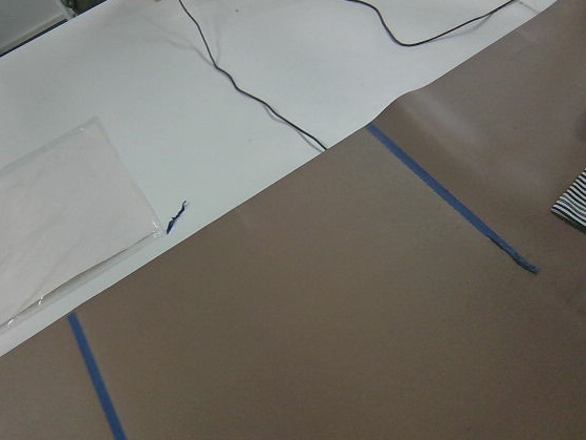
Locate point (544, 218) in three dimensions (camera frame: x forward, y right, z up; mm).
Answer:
(501, 255, 1)

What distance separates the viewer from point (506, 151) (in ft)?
1.805

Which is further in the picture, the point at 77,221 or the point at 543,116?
the point at 77,221

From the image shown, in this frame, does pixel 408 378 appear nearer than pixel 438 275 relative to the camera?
Yes

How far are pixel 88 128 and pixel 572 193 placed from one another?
71.4 cm

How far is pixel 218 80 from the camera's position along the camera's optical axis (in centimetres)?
83.4

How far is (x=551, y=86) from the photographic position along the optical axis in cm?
59.0

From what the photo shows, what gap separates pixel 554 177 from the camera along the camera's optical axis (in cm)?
52.5

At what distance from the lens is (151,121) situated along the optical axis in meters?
0.805

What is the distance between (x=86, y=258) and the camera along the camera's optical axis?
0.679 m

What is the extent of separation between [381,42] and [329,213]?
421 mm

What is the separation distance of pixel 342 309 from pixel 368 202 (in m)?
0.128

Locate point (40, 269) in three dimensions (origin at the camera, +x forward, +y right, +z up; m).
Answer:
(0.681, -0.359, -0.070)

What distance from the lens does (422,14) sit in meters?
0.849

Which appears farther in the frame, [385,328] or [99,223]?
[99,223]

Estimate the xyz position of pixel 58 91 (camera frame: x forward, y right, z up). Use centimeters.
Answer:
(87.9, -42.6, 23.2)

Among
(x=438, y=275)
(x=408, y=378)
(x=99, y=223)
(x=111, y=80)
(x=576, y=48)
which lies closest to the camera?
(x=408, y=378)

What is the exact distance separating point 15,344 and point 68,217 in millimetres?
195

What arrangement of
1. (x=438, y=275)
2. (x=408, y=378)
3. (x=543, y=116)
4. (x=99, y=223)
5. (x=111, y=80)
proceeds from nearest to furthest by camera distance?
(x=408, y=378) → (x=438, y=275) → (x=543, y=116) → (x=99, y=223) → (x=111, y=80)

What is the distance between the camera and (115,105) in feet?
2.745

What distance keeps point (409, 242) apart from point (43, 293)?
1.621ft

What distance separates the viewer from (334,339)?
0.466 m

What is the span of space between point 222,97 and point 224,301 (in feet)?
1.393
